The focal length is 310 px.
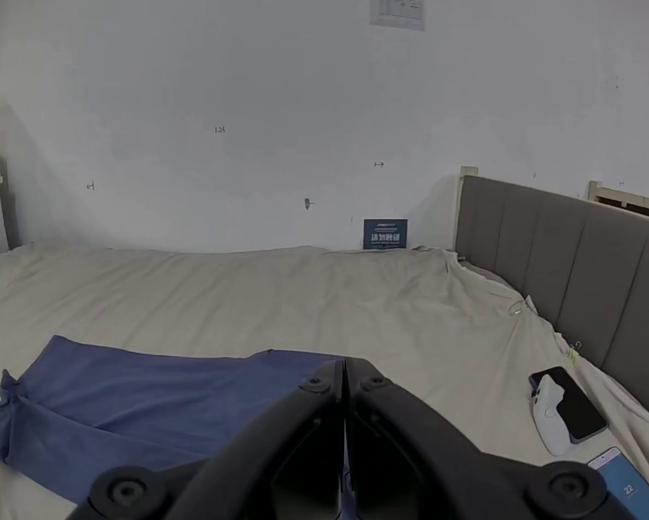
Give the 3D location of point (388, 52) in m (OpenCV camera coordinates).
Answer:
(0.231, -0.781, 0.982)

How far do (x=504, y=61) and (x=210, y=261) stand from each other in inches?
56.08

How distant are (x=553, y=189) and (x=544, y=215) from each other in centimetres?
84.0

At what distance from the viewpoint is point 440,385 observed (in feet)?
1.56

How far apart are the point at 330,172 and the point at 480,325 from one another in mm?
773

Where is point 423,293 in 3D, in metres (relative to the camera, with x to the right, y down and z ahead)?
(0.257, 0.092, 0.782)

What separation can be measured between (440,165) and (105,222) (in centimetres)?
145.7

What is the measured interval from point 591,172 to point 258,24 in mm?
1703

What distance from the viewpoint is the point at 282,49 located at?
97.3 centimetres

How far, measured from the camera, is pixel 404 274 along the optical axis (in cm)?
91.3

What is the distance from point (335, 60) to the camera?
3.257 feet

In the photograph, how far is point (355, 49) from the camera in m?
0.98

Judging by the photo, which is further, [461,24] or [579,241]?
[461,24]

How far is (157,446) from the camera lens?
0.36 m

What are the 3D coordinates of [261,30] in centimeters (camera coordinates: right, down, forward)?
(-25.6, -84.8, 94.4)

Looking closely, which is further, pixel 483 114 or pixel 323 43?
pixel 483 114

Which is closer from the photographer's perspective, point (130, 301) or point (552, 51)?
point (130, 301)

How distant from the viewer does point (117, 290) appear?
2.547ft

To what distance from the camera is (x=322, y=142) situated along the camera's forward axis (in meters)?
1.10

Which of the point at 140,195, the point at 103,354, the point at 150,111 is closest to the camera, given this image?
the point at 103,354

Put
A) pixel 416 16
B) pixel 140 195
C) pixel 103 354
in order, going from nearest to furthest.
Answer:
pixel 103 354 → pixel 416 16 → pixel 140 195

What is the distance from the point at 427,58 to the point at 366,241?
30.70 inches

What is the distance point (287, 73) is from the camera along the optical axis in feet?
3.30
